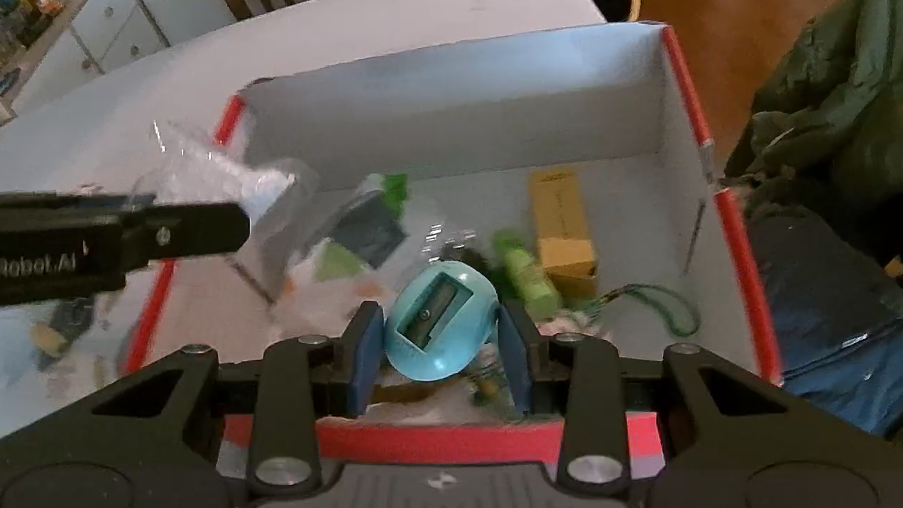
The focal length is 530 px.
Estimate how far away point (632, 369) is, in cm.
8.9
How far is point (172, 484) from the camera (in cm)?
4.9
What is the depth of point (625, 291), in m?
0.28
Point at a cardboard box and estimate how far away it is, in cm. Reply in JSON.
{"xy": [565, 251], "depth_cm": 28.1}
